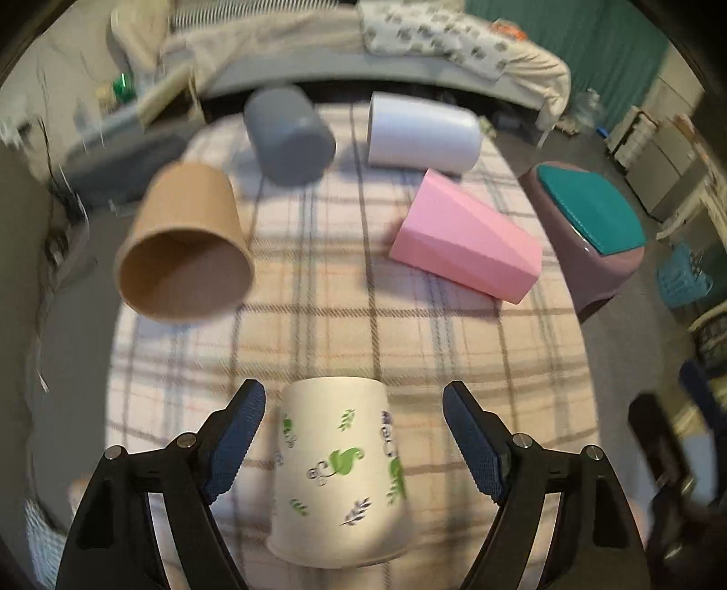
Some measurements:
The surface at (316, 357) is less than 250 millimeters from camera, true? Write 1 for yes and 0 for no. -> 1
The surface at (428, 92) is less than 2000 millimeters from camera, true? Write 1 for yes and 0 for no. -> 1
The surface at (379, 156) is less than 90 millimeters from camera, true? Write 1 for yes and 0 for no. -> 0
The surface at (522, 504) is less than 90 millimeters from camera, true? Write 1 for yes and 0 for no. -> 1
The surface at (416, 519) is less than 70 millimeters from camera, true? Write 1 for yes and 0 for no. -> 0
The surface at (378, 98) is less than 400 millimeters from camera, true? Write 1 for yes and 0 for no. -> 1
